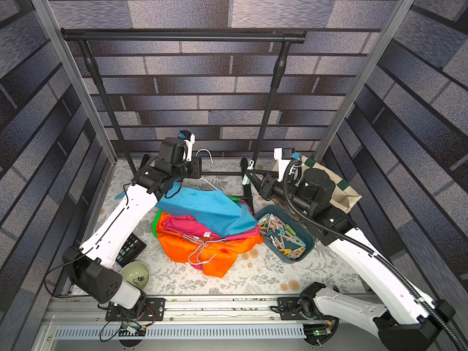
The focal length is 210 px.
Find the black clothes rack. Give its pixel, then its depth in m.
(284, 40), 0.570 m
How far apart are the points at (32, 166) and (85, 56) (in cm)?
38.3
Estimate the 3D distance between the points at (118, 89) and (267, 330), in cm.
112.3
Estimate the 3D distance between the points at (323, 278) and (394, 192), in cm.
40.7
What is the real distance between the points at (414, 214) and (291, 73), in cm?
68.0
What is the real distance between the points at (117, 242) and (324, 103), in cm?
107.1
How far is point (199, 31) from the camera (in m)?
0.790
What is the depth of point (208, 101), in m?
1.006
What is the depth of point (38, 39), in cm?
71.0
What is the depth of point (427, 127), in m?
0.639
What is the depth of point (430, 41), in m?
0.633
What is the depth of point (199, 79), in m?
0.933
